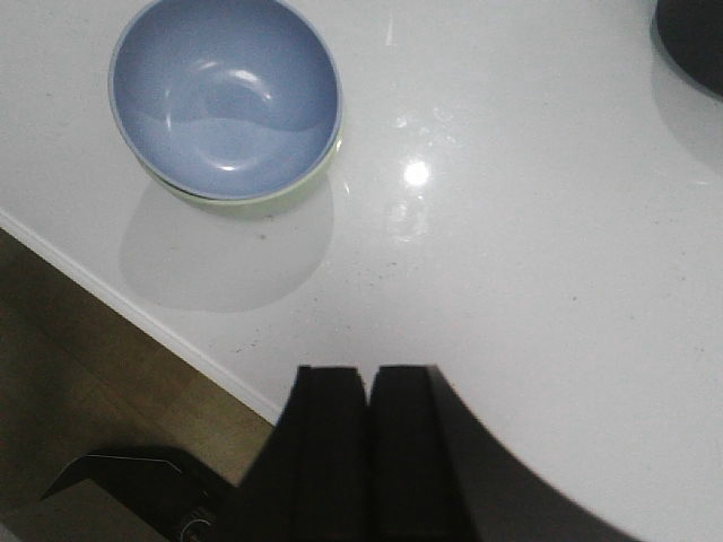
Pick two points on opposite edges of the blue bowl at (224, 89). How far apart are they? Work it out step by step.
Real size ≈ 13.3 cm
Opposite edges: (111, 101), (340, 101)
Apparent size = 340 - 111 = 229 px
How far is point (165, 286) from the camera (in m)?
0.36
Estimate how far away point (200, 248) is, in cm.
37.4
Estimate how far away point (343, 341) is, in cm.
35.0
